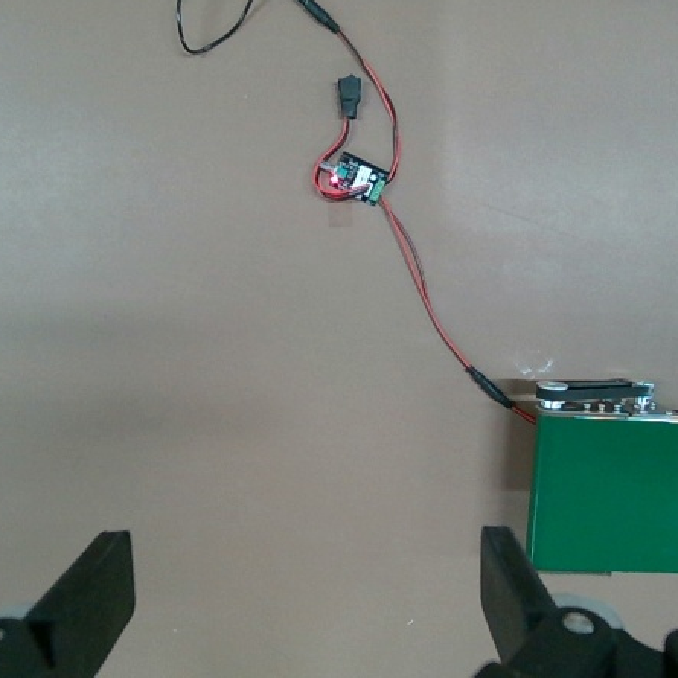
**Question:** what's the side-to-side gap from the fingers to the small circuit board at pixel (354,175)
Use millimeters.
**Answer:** 16 to the right

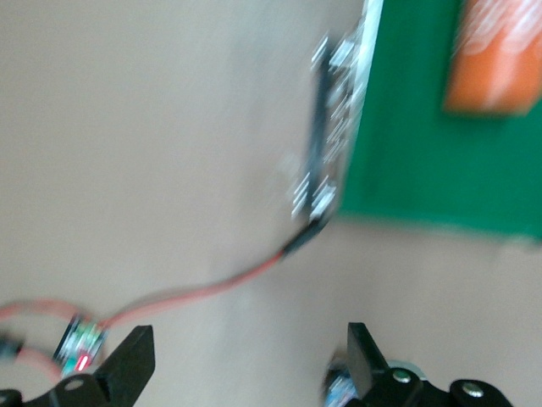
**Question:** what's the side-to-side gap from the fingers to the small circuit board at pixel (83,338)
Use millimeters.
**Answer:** 170 to the left

